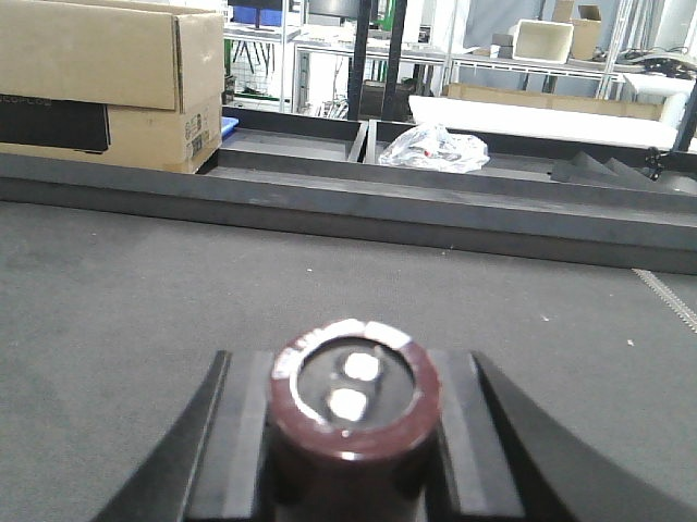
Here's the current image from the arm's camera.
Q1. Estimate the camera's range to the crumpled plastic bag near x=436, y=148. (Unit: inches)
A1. 58.3

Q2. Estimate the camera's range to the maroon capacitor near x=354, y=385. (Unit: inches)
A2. 3.6

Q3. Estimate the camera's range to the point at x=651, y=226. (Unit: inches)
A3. 30.6

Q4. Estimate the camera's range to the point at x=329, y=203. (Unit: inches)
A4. 31.1

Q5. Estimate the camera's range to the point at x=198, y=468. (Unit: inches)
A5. 3.1

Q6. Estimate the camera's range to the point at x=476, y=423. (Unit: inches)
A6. 3.5

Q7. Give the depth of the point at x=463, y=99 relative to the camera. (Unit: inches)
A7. 123.0

